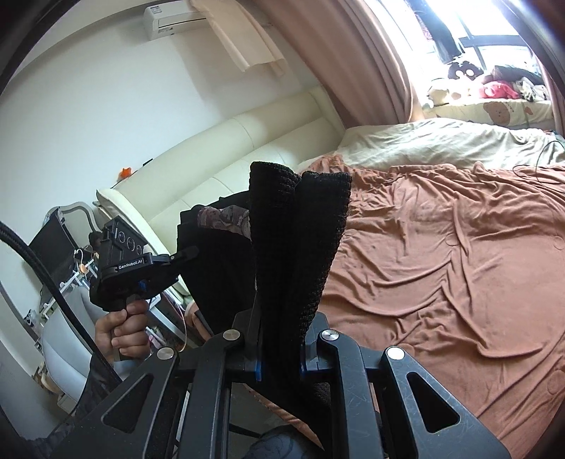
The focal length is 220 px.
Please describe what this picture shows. A hand-held gripper holds up a dark textured fabric item in a bedroom, beside a bed with a wrinkled brownish-pink sheet, while a person's hand is visible on the left.
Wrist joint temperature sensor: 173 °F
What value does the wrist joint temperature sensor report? 173 °F
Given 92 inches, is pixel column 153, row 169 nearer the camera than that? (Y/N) Y.
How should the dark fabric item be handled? Grip it firmly without pulling hard.
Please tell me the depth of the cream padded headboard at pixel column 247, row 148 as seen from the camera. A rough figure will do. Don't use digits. Fifty-three inches.
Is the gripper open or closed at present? The gripper appears to be closed on a piece of dark fabric.
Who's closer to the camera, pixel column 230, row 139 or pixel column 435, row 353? Pixel column 435, row 353.
